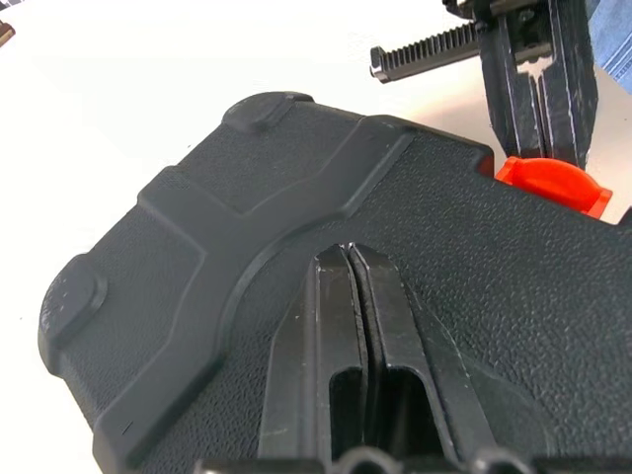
- please estimate depth for point (x=238, y=183)
[1] 0.14 m
[2] 0.25 m
- 1
- Guess how far point (x=628, y=395) is from the lens.
[1] 0.07 m
[2] 0.03 m
[3] 0.11 m
[4] 0.05 m
- 1
- Report the depth value at point (x=288, y=276).
[1] 0.19 m
[2] 0.04 m
[3] 0.11 m
[4] 0.07 m
- 3
- Tell me which of point (x=167, y=424) and point (x=252, y=108) sits nearer to the lens.
[1] point (x=167, y=424)
[2] point (x=252, y=108)
- 1
- At what distance from the camera does point (x=176, y=178) appear?
[1] 0.33 m
[2] 0.15 m
- 2
- Give me the depth of point (x=134, y=356).
[1] 0.12 m
[2] 0.05 m
- 1
- Measure the straight-line distance from point (x=176, y=178) to point (x=252, y=108). Measure in m. Round it.
- 0.04 m
